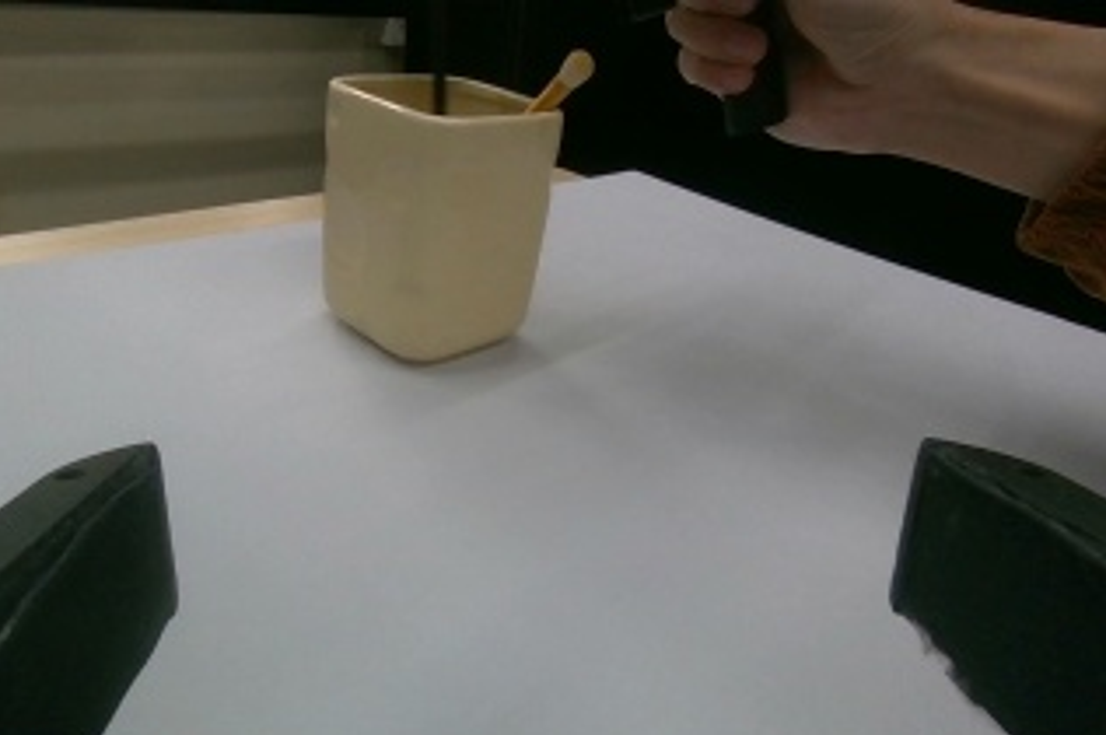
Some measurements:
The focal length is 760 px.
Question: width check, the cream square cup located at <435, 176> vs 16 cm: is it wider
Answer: no

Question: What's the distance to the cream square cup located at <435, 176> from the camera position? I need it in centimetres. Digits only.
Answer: 29.6

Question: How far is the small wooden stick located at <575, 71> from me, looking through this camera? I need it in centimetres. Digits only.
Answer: 31.7

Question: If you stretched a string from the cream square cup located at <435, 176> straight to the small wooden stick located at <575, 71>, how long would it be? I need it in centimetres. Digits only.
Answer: 8.0

